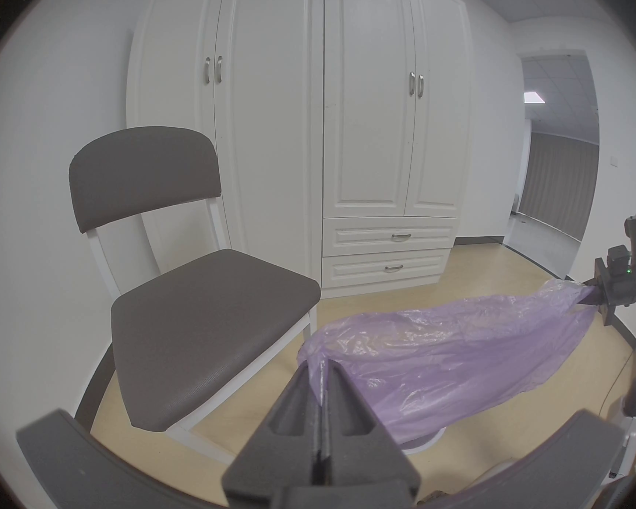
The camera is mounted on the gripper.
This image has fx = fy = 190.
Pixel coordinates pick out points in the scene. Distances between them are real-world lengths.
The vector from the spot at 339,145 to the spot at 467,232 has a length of 1797 mm.
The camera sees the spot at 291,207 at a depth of 761 mm.
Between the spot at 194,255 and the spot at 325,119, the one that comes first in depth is the spot at 325,119.
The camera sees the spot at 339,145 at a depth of 682 mm.
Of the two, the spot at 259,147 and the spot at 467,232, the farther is the spot at 467,232.
